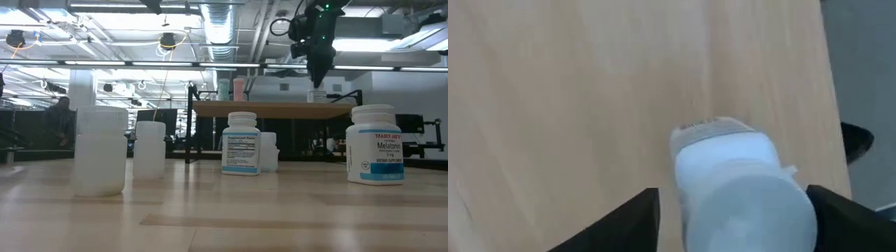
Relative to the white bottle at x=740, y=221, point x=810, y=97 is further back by 8.8 centimetres.
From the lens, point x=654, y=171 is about 17.3 centimetres away.
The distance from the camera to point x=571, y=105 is 16.6 centimetres.
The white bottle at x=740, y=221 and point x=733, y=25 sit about 11.1 centimetres from each other.
